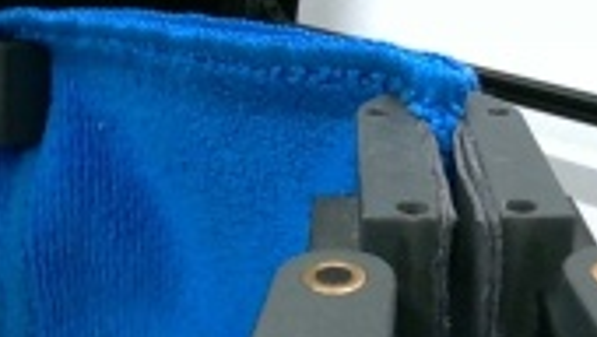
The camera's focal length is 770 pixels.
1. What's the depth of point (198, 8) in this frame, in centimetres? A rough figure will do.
Estimated at 166 centimetres.
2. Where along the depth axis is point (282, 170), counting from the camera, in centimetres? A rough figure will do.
It's 15 centimetres away.
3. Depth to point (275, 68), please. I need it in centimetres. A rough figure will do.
Roughly 14 centimetres from the viewpoint.
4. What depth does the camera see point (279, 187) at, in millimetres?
Maybe 147 millimetres.
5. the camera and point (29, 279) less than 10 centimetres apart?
No
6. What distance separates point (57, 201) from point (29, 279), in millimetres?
About 19 millimetres apart.
